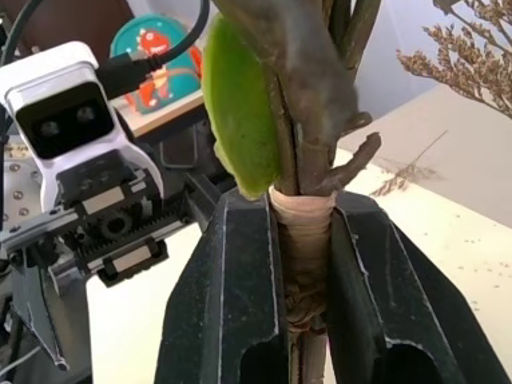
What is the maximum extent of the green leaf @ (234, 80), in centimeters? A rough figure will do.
approximately 3 centimeters
